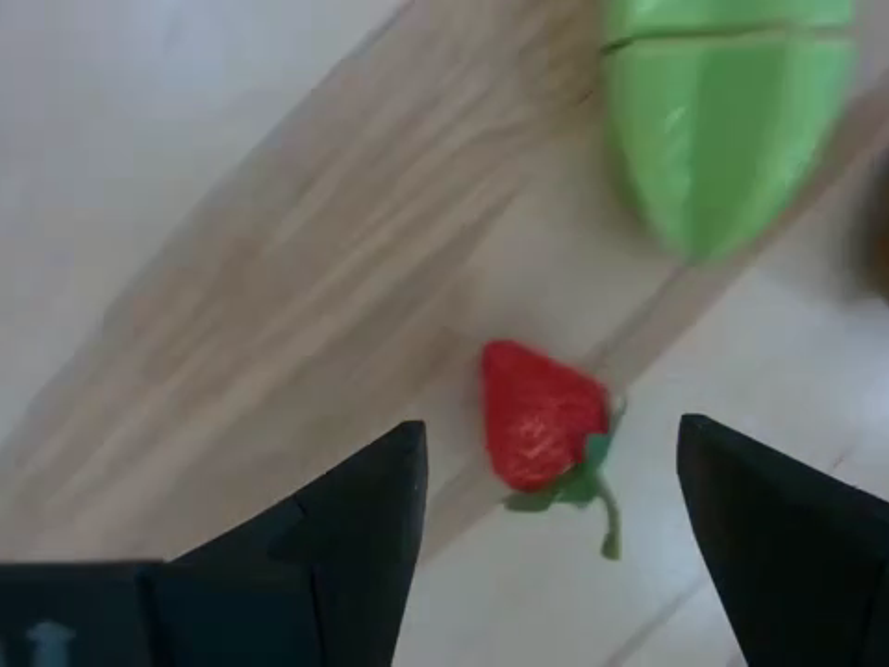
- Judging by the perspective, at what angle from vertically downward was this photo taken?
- about 17 deg
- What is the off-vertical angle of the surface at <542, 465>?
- about 74 deg
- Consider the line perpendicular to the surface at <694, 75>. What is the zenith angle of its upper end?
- about 35 deg
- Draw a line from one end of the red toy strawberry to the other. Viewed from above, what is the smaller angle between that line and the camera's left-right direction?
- about 66 deg
